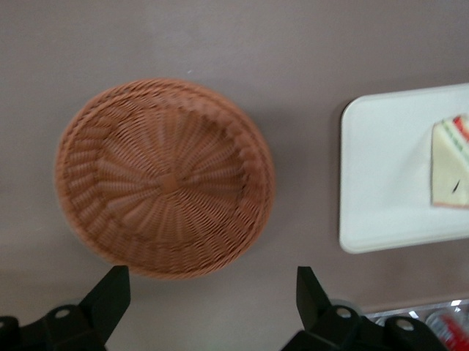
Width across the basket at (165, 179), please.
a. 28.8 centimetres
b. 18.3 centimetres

a. 28.8 centimetres

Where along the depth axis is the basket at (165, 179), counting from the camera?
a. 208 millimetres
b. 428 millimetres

b. 428 millimetres

